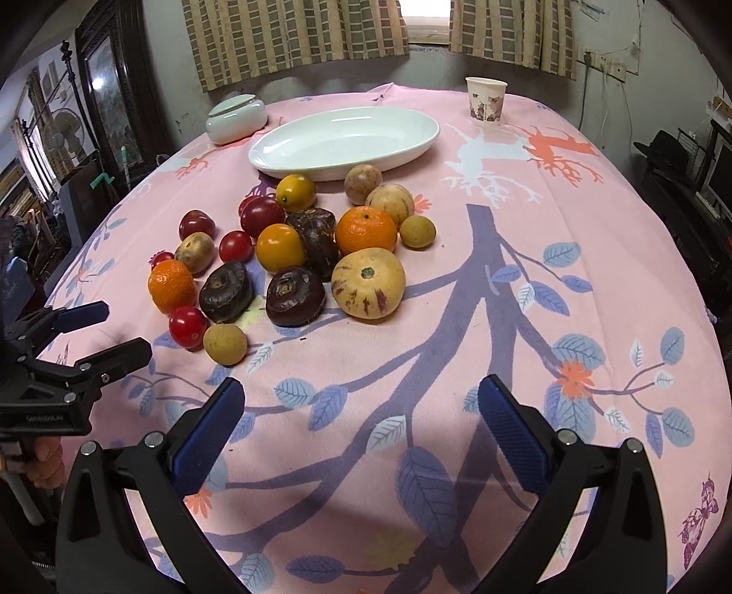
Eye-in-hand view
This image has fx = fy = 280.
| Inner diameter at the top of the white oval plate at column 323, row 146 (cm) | 24.1 centimeters |
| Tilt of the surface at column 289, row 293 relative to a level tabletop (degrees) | 10 deg |
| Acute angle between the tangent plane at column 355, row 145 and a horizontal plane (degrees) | 0 deg |
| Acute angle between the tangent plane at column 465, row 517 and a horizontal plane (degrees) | 0 deg |
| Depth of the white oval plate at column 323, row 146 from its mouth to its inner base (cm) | 3.1 centimeters |
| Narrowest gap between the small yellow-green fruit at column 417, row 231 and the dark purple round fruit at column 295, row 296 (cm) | 7.3 centimeters |
